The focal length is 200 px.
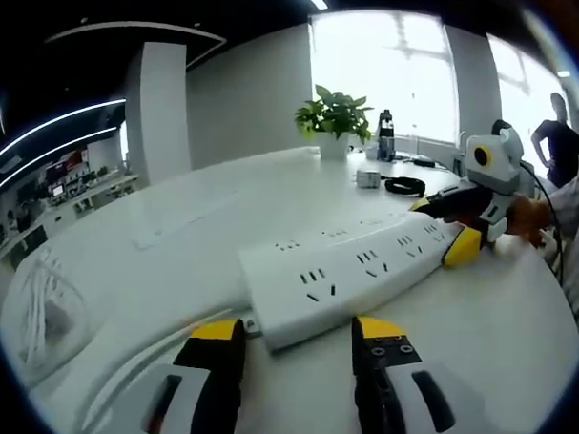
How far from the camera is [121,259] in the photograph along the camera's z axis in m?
0.196

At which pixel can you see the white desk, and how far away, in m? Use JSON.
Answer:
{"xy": [169, 244], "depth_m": 0.231}

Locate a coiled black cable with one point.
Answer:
[403,185]

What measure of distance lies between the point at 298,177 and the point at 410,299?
436 millimetres

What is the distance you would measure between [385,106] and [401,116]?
211 millimetres

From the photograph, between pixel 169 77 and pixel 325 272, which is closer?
pixel 325 272

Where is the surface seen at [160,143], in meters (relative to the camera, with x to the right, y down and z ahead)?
(-1.818, -1.063, 2.306)

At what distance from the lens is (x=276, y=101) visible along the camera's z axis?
2357 millimetres

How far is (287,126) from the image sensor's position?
2.437 metres

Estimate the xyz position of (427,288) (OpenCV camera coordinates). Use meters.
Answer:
(0.119, 0.060, 0.136)

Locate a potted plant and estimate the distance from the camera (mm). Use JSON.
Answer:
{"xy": [336, 120], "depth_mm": 826}

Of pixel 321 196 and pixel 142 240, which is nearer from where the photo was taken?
pixel 142 240

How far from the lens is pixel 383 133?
2.549ft

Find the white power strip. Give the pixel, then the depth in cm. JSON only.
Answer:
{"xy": [350, 273], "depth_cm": 12.8}

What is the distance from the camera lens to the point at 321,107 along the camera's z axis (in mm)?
858

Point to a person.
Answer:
[559,140]

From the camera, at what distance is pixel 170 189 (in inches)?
21.58

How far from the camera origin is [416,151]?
108.4 cm

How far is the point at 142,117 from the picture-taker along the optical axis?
1.920 meters

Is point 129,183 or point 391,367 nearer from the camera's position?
point 391,367

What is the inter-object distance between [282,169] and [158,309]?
0.591m

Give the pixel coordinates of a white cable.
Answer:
(159, 344)

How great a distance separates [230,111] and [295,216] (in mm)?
3002
